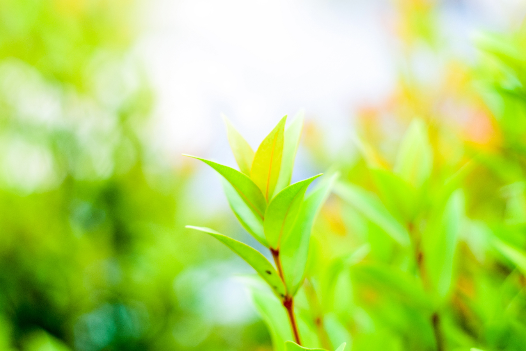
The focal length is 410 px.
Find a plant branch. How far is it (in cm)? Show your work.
Position in the image: (287, 298)
Edge pixels: (272, 248), (299, 344)
Span in pixels = √((299 − 272)² + (344 − 248)²) = 100 px
Actual span ≈ 3.9 cm
Distance from the camera = focal length × actual span / span in pixels = 410 × 3.9 / 100 = 16.0 cm
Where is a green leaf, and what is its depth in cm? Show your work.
Position in the image: (302, 236)
Edge pixels: (288, 292), (334, 174)
Span in pixels = √((334 − 288)² + (292 − 174)²) = 127 px
Actual span ≈ 5.1 cm
Distance from the camera = focal length × actual span / span in pixels = 410 × 5.1 / 127 = 16.5 cm
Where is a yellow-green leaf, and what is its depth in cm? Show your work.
Position in the image: (250, 260)
Edge pixels: (187, 225), (284, 286)
Span in pixels = √((284 − 187)² + (286 − 225)²) = 115 px
Actual span ≈ 4.4 cm
Distance from the camera = focal length × actual span / span in pixels = 410 × 4.4 / 115 = 15.7 cm
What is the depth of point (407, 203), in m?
0.224
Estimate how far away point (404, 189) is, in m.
0.222
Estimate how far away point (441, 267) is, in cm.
21.1
